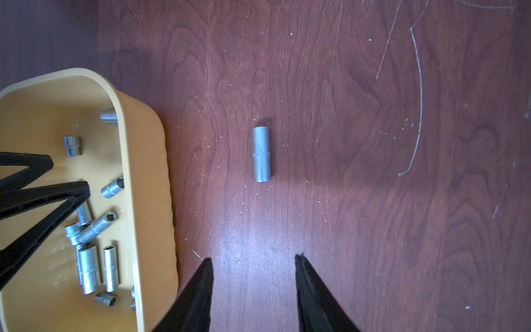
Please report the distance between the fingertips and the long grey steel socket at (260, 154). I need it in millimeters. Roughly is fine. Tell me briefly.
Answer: Close to 94 mm.
